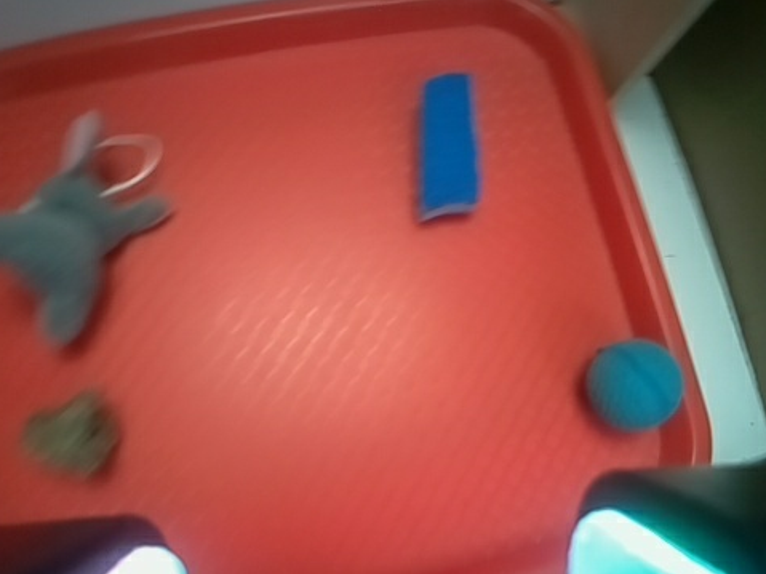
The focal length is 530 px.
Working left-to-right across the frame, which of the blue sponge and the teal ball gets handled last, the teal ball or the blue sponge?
the teal ball

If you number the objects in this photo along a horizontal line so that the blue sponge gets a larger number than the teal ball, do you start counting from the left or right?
right

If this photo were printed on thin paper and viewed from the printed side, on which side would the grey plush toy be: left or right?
left

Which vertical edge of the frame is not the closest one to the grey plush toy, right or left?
right

